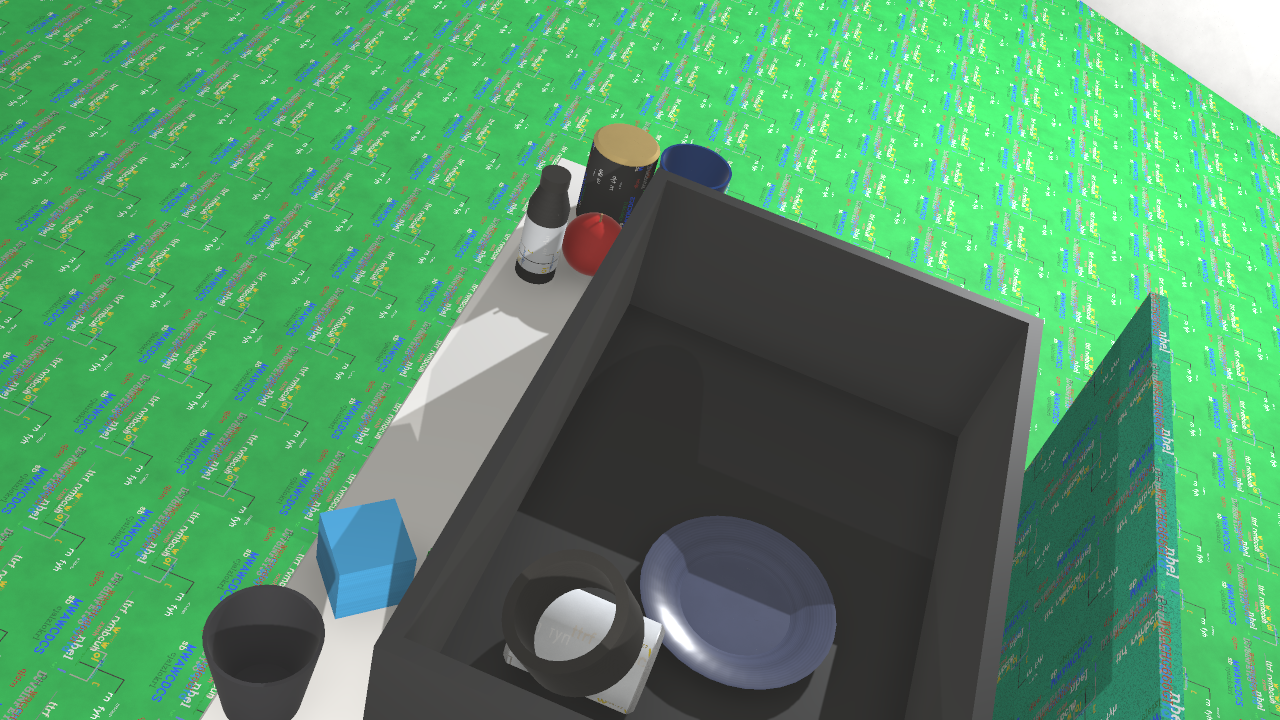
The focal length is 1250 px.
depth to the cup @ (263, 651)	0.94 m
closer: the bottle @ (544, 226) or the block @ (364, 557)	the block
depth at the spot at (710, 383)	1.27 m
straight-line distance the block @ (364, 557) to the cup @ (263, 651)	0.10 m
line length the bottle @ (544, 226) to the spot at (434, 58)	1.52 m
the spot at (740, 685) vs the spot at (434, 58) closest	the spot at (740, 685)
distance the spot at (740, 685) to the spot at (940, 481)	0.35 m
